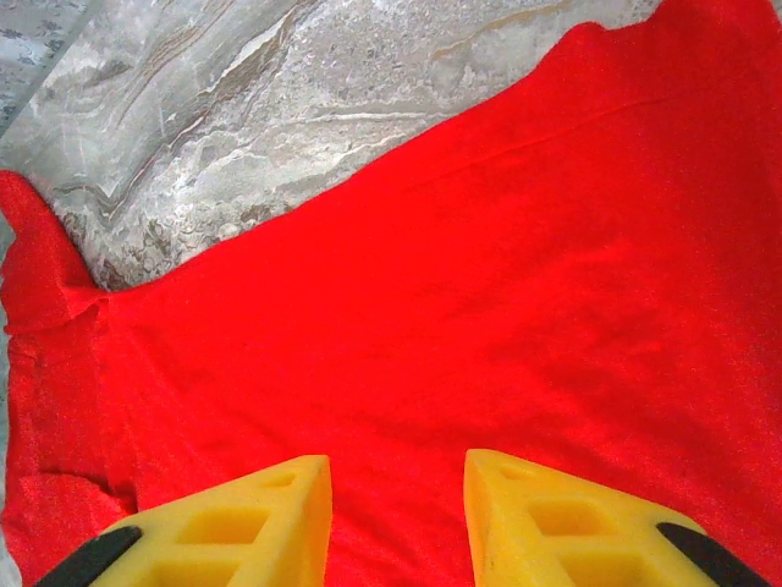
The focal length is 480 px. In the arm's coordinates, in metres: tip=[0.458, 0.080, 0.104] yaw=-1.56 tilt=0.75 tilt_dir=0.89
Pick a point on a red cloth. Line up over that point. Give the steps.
Red cloth: at (544, 284)
Going straight down, the gripper lands at: (540, 398)
Gap right in the image ≈ 0.002 m
Gap up in the image ≈ 0.039 m
Image right, in the arm's axes = (cos(yaw), sin(yaw)) = (cos(-1.56), sin(-1.56)) = (0.011, -1.000)
Image up, in the arm's axes = (-sin(yaw), cos(yaw)) = (1.000, 0.011)
Move = gap right * image right + gap up * image up = 0.002 * (0.011, -1.000) + 0.039 * (1.000, 0.011) = (0.039, -0.002) m
Goal = tip + move = (0.458, 0.080) + (0.039, -0.002) = (0.497, 0.078) m
Length of the move = sqrt(0.039^2 + (-0.002)^2) = 0.039 m
Lined up before the move (within 0.02 m)? 0.039 >= 0.02, so no
